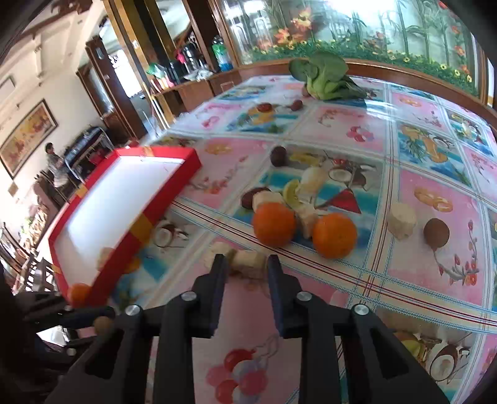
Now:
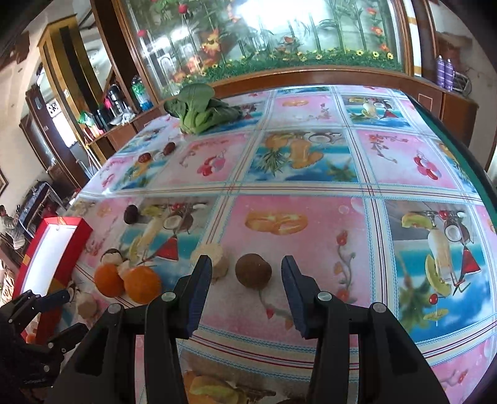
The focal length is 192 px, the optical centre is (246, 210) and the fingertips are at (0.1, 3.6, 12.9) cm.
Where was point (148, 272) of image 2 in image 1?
[347, 219]
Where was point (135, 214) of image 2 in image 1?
[284, 157]
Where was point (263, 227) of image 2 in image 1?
[427, 201]
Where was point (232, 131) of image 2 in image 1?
[363, 109]
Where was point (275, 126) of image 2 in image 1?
[402, 118]
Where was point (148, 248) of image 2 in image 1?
[316, 195]
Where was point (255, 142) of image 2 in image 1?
[392, 126]
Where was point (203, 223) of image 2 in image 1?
[378, 184]
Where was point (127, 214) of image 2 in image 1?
[275, 154]
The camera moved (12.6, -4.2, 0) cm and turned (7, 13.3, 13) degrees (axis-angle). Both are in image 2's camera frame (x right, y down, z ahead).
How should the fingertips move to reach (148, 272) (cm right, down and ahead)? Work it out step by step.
Same point in image 1: (347, 219)
Lens distortion: too large to triangulate
Depth by eye: about 13.7 cm
Right of the camera: about -8.0 cm
Down from the camera: about 5.0 cm
Offset = (right, down, depth) - fingertips = (-8.0, 5.0, 13.7) - (0.1, 3.6, 12.9) = (-8.1, 1.4, 0.8) cm
Would closing now pinch that exact spot? no
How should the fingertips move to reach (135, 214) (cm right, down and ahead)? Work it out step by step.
Same point in image 1: (284, 157)
Lens distortion: too large to triangulate
Depth by eye: about 21.7 cm
Right of the camera: about -14.2 cm
Down from the camera: about 0.5 cm
Offset = (right, down, depth) - fingertips = (-14.2, 0.5, 21.7) - (0.1, 3.6, 12.9) = (-14.3, -3.1, 8.8) cm
Would closing now pinch that exact spot? no
